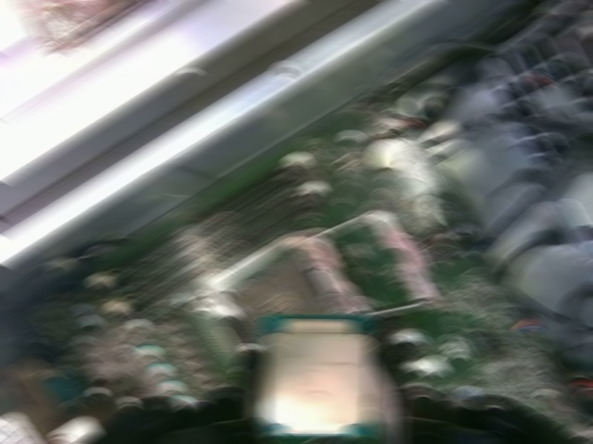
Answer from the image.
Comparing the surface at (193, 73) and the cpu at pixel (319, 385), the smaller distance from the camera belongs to the surface at (193, 73).
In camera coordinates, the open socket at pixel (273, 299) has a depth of 25.3 centimeters.
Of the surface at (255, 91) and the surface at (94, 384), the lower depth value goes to the surface at (255, 91).
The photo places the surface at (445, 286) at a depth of 25.8 centimeters.
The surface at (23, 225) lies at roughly 10.0 centimeters from the camera.
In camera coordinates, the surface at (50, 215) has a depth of 10.0 centimeters.
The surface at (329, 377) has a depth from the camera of 14.5 centimeters.
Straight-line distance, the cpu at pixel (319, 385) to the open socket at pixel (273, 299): 11.2 centimeters.
